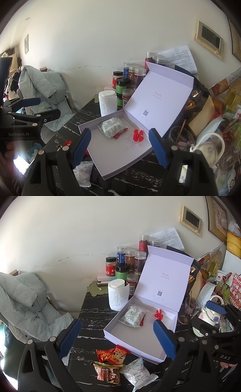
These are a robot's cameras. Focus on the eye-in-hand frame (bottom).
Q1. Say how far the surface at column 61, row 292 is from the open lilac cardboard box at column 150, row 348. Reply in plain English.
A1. The real-world distance between the surface at column 61, row 292 and the open lilac cardboard box at column 150, row 348 is approximately 74.8 centimeters.

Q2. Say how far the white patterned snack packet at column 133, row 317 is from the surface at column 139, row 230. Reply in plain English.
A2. The real-world distance between the white patterned snack packet at column 133, row 317 and the surface at column 139, row 230 is approximately 47.2 centimeters.

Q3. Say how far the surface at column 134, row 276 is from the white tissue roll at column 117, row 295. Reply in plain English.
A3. The real-world distance between the surface at column 134, row 276 and the white tissue roll at column 117, row 295 is approximately 14.6 centimeters.

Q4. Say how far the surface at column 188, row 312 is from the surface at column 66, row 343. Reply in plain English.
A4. The real-world distance between the surface at column 188, row 312 and the surface at column 66, row 343 is approximately 40.6 centimeters.

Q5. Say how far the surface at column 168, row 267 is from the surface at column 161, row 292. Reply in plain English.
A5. The real-world distance between the surface at column 168, row 267 and the surface at column 161, row 292 is approximately 12.1 centimeters.

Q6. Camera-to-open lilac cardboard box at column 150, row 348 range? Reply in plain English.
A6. The range from the camera to the open lilac cardboard box at column 150, row 348 is 27.3 centimeters.

